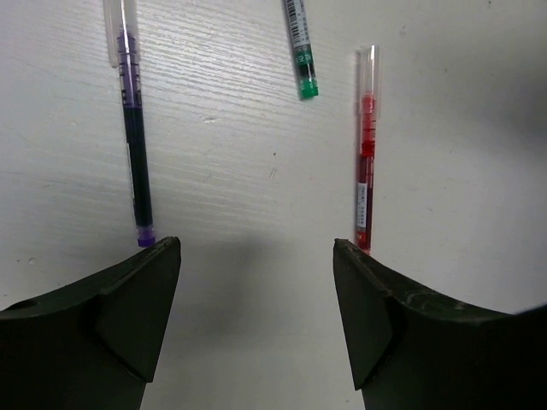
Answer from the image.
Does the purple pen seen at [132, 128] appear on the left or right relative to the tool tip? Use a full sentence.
With the gripper as reference, the purple pen seen at [132, 128] sits to the left.

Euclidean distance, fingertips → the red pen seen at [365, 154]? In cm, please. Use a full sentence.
From the end effector fingertips to the red pen seen at [365, 154] it is 10.6 centimetres.

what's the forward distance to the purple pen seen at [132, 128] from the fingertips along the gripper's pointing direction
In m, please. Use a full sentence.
To be level with the purple pen seen at [132, 128], the gripper must still advance 0.061 metres.

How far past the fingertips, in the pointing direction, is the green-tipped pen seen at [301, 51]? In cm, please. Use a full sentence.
The remaining forward travel before the fingers are even with the green-tipped pen seen at [301, 51] is 10.8 centimetres.

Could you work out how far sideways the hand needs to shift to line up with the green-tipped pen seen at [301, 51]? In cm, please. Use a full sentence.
The lateral offset of the green-tipped pen seen at [301, 51] from the gripper fingertips is 2.4 centimetres to the right.

